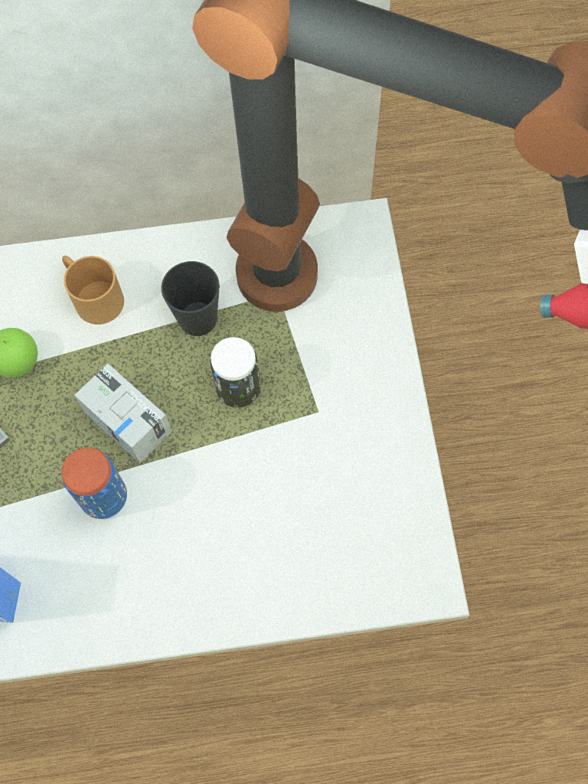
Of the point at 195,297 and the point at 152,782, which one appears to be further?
the point at 152,782

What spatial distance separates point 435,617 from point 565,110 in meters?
0.732

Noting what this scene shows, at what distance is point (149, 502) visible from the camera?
1.516m

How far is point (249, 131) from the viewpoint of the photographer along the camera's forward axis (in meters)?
1.238

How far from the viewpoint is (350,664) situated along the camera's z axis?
2.263 metres

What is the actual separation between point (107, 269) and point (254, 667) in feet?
3.514

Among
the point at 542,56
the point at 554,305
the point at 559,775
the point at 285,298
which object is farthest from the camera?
the point at 542,56

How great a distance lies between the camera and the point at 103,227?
195.9 cm

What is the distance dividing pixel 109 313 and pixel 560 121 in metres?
0.803

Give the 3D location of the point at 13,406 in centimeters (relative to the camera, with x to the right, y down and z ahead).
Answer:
(-44.0, 2.3, 157.7)

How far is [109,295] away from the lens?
61.65 inches

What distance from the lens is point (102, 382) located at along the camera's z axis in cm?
150.8

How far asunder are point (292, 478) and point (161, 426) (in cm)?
21.2

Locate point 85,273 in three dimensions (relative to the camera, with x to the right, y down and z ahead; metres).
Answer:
(-0.336, -0.191, 1.620)

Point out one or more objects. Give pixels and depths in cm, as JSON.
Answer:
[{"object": "box", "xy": [123, 413], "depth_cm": 148.9}]

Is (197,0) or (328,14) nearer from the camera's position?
(328,14)

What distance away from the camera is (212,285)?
5.143ft

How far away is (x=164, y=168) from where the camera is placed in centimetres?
180.6
